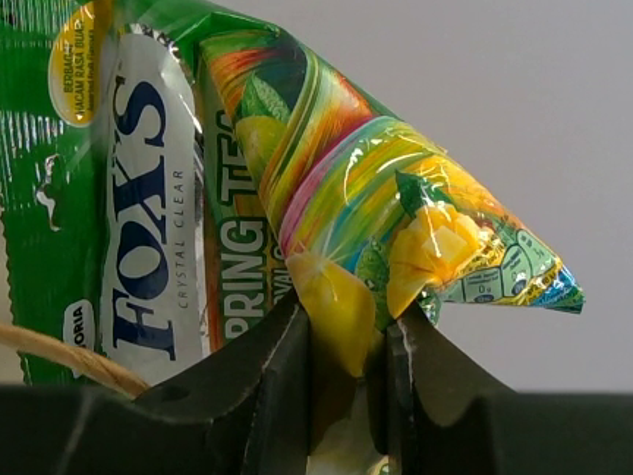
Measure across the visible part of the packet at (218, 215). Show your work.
Actual size ≈ 9.3 cm
Edge pixels: (125, 365), (318, 56)
Size in pixels = √((318 − 125)² + (365 − 56)²) = 364 px
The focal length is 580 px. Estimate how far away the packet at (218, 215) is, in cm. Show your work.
Depth = focal length × actual size ÷ size in pixels = 580 × 9.3 ÷ 364 = 14.8 cm
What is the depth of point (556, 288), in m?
0.137
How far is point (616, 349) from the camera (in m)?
0.454
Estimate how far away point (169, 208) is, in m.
0.137
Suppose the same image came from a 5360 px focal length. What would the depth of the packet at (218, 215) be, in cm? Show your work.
Depth = focal length × actual size ÷ size in pixels = 5360 × 9.3 ÷ 364 = 136.9 cm
